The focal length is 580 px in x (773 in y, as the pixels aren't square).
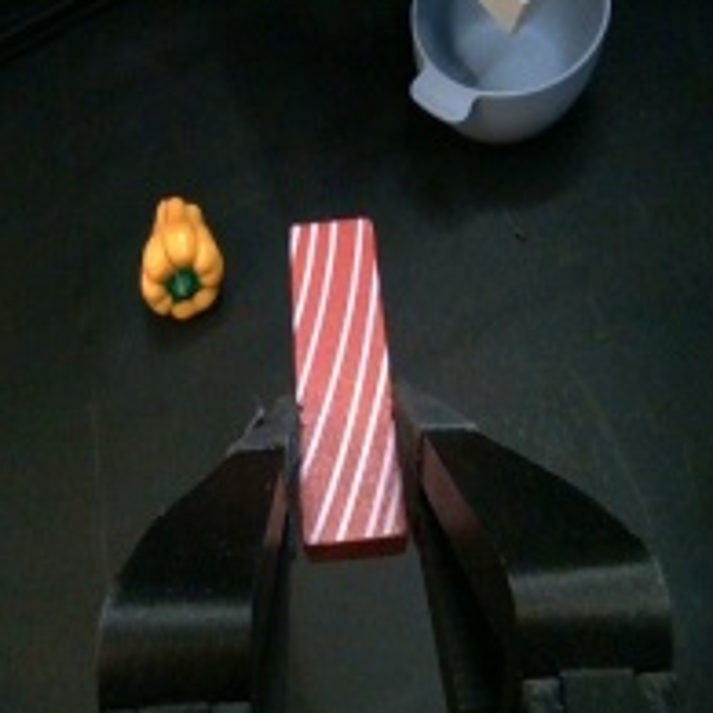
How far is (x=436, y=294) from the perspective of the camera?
37.7 cm

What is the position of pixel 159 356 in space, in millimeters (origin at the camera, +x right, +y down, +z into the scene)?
(-138, 0, 394)

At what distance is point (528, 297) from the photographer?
36.4 centimetres

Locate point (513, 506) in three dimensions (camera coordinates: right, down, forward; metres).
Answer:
(0.019, 0.014, 0.071)

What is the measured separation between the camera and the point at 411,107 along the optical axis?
1.438 ft

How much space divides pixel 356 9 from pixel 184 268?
0.782 feet

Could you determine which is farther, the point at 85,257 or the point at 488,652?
the point at 85,257

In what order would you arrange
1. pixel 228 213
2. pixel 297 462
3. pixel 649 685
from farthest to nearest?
pixel 228 213, pixel 297 462, pixel 649 685

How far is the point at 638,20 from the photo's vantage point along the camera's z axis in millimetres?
429

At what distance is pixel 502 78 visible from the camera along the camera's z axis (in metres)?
0.432

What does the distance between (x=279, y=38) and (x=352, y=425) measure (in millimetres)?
442

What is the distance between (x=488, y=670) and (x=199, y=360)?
1.119 ft

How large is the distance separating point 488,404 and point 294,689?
16.2 centimetres

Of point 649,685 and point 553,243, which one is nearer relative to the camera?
point 649,685

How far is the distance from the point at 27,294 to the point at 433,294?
1.038 ft

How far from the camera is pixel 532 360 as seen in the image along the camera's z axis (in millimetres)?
350

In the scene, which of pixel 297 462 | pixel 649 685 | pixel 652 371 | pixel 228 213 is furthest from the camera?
pixel 228 213

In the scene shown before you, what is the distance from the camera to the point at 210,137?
0.464 meters

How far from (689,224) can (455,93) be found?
0.512ft

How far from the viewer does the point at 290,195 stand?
16.93 inches

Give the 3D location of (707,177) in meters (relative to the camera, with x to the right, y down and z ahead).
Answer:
(0.221, -0.085, 0.373)

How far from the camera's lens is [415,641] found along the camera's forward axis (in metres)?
0.299

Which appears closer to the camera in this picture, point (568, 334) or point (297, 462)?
point (297, 462)
